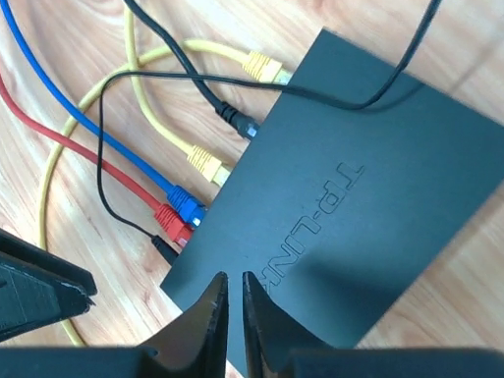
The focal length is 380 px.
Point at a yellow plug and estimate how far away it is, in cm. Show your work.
Location: (265, 69)
Endpoints: (261, 81), (272, 59)
Size in pixels = √((272 − 261)² + (81 − 59)²) = 25 px
True size ≈ 1.2 cm
Distance from the camera = focal length × true size ÷ size in pixels = 380 × 1.2 ÷ 25 = 18.2 cm
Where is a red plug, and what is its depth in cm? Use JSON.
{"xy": [180, 233], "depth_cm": 21.9}
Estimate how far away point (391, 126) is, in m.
0.156
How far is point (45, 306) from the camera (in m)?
0.168
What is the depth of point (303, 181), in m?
0.175
